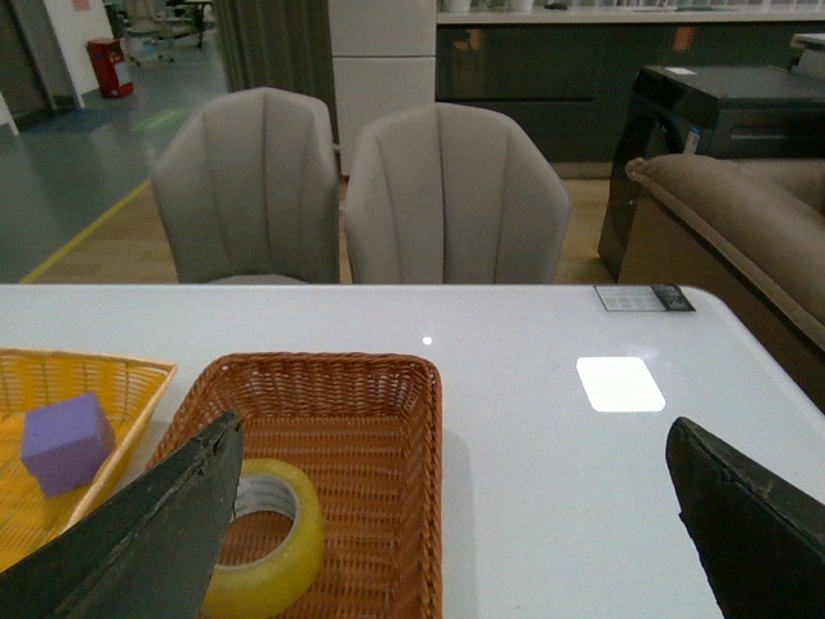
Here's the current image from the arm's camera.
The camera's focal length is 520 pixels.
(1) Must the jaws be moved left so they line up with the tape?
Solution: yes
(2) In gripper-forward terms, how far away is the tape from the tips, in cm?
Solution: 13.5 centimetres
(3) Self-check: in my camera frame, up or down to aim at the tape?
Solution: down
